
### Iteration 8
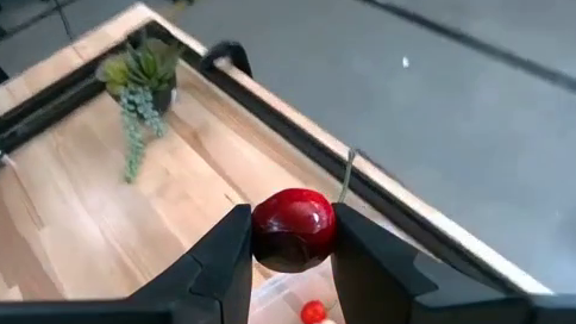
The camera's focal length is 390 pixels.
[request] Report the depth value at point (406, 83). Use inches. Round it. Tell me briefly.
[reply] It's roughly 67 inches from the lens.
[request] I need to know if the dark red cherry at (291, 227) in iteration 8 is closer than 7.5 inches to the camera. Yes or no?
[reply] yes

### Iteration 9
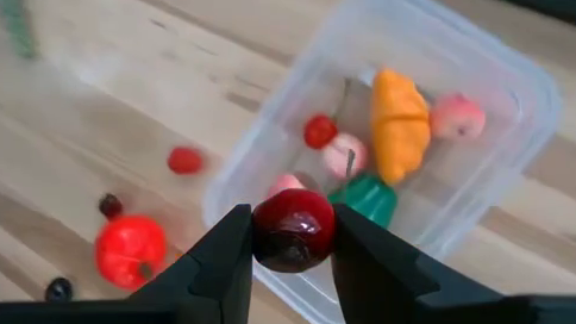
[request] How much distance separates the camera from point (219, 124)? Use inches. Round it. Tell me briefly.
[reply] It's roughly 12 inches from the lens.

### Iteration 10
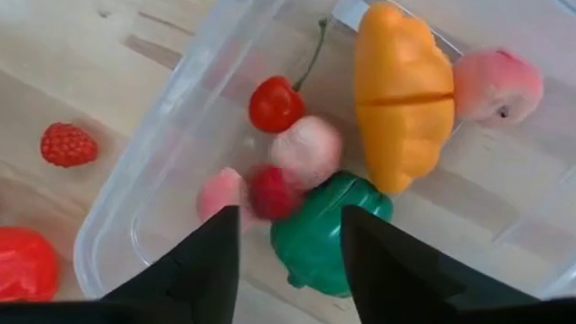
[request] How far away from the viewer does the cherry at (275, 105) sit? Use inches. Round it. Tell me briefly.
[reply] 6 inches or so.
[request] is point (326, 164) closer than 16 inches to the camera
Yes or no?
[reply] yes

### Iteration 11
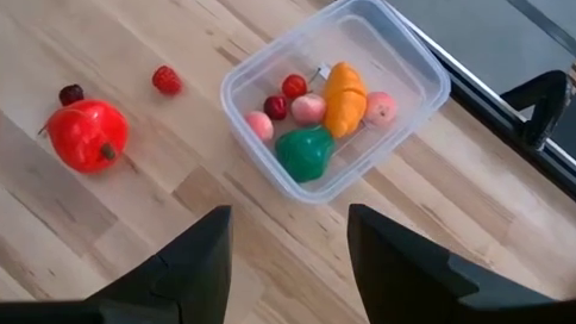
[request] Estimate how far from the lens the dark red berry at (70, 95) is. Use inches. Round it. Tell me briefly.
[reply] 13 inches from the camera.
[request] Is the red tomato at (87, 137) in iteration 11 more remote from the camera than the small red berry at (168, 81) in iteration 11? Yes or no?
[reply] no

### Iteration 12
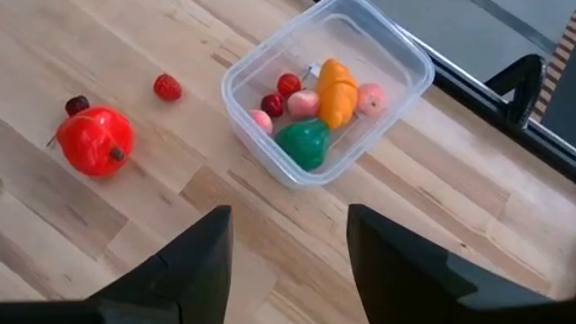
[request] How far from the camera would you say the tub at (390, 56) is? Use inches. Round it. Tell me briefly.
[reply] The tub at (390, 56) sits about 15 inches away.
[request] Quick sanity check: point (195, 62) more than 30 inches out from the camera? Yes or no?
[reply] no
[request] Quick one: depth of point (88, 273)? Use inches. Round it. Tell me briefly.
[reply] Depth: 12 inches.
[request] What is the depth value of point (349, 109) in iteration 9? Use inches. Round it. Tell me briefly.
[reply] Maybe 11 inches.

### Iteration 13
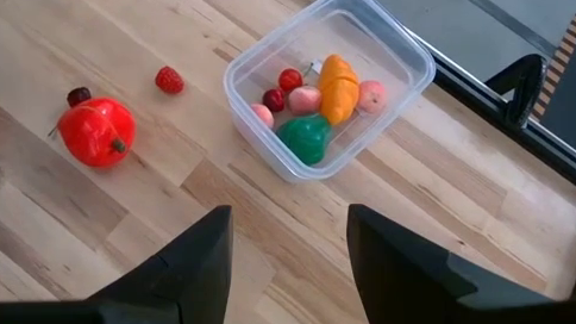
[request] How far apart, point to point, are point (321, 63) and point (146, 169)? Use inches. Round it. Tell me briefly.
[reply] Somewhere around 9 inches.
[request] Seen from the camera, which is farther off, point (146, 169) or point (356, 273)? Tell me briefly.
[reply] My answer is point (146, 169).
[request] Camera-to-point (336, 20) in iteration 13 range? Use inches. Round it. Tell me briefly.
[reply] I'd estimate 18 inches.
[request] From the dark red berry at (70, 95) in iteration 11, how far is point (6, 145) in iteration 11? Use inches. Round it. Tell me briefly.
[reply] I get 3 inches.
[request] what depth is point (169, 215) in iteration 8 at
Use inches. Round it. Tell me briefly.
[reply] It's 18 inches away.
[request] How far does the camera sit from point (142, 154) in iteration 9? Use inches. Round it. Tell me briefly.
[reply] Point (142, 154) in iteration 9 sits about 13 inches away.
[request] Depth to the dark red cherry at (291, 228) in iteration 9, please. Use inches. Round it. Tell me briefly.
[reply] Close to 4 inches.
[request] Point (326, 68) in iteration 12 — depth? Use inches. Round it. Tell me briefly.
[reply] Approximately 15 inches.
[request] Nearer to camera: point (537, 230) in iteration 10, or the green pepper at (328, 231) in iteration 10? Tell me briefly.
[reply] Going with the green pepper at (328, 231) in iteration 10.
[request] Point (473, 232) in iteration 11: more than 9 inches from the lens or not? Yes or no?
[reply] yes
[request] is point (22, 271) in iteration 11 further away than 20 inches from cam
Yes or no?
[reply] no
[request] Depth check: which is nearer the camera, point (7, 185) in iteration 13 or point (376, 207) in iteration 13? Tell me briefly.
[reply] Point (7, 185) in iteration 13 is nearer the lens.
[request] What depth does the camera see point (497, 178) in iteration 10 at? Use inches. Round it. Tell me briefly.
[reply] 7 inches or so.
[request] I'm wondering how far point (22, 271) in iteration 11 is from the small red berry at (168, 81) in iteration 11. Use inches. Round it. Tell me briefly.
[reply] ~8 inches
